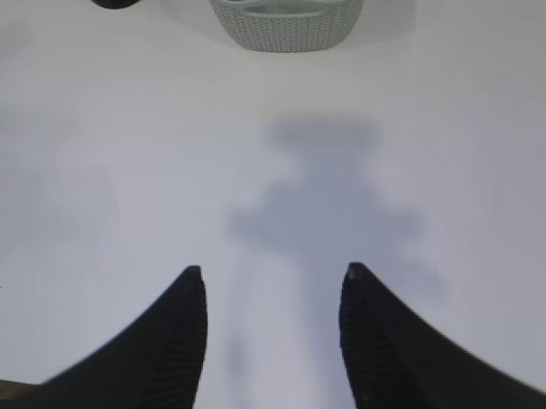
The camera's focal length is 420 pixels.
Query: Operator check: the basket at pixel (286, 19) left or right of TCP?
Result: right
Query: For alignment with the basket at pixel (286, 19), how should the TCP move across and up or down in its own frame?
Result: 2.0 centimeters to the right / 5.6 centimeters up
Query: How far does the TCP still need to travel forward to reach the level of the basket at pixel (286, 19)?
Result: about 30.6 centimeters
